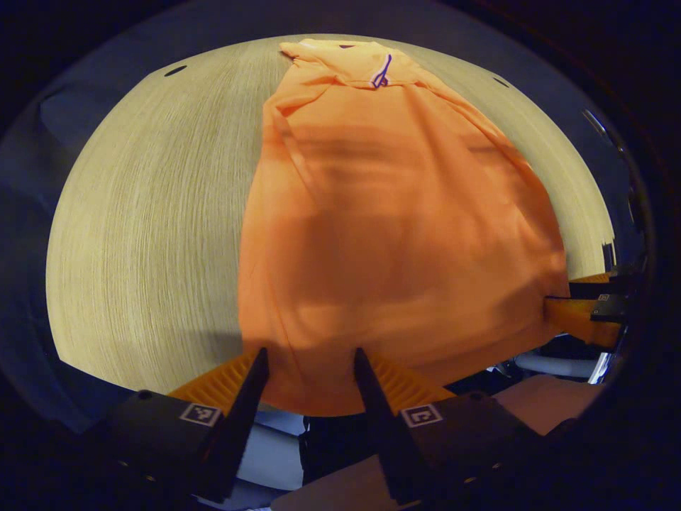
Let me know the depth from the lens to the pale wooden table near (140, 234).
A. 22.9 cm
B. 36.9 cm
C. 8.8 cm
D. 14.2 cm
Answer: D
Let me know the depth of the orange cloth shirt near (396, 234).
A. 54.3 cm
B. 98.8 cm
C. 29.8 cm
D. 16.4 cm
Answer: D
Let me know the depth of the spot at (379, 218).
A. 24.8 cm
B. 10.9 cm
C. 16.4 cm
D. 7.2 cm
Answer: C
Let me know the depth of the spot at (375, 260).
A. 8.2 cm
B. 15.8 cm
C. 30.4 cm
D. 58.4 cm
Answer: B
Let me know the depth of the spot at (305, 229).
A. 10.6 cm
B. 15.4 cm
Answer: B
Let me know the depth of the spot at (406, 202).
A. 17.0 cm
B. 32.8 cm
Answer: A
